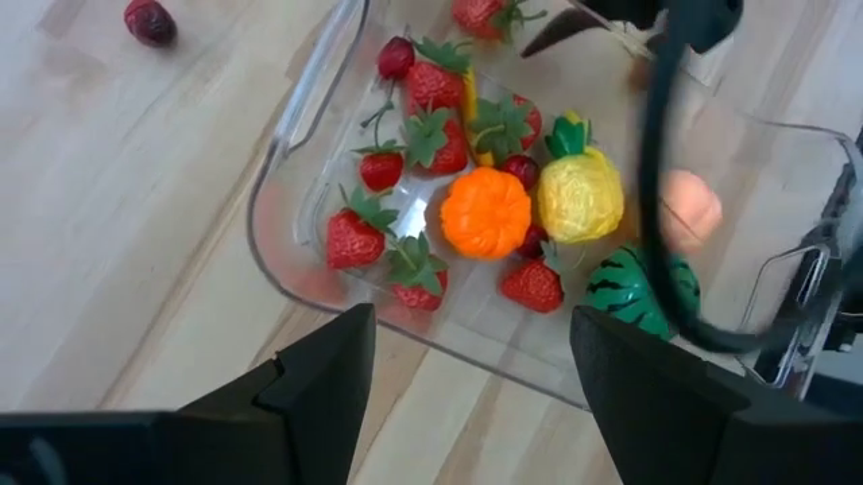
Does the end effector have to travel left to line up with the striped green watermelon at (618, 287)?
no

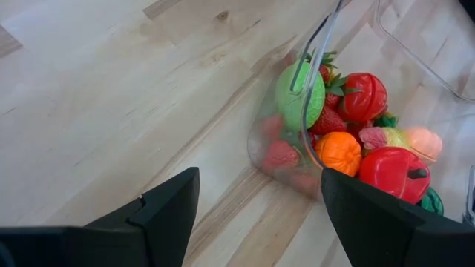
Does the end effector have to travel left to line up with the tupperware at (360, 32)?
no

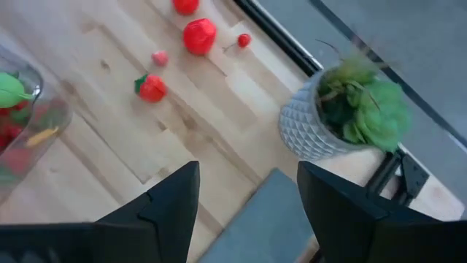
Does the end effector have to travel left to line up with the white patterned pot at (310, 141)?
no

